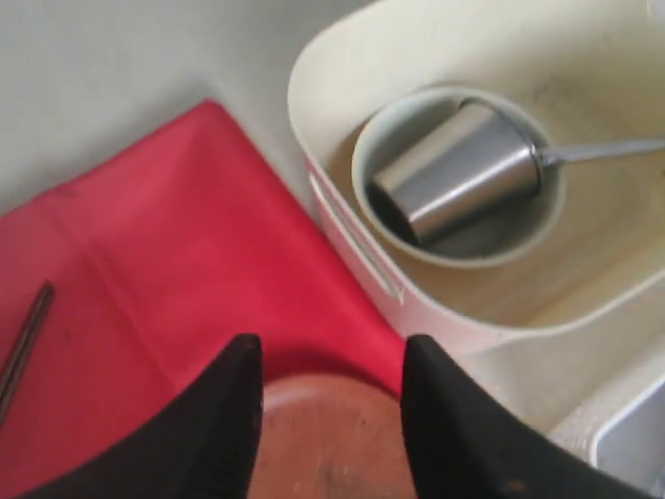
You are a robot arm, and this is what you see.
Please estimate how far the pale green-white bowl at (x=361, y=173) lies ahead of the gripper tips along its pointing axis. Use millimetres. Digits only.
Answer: 208
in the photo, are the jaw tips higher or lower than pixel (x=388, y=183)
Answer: lower
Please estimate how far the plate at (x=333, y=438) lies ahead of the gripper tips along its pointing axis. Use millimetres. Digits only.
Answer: 139
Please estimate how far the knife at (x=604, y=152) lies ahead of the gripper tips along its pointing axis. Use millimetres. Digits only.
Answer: 263
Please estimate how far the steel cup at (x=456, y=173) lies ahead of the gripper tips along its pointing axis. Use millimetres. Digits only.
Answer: 189
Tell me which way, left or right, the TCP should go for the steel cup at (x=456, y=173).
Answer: right
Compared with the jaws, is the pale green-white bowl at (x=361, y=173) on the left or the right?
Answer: right
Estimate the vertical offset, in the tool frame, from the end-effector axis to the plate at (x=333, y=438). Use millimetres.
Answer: down 148
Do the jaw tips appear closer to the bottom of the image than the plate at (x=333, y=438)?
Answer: no
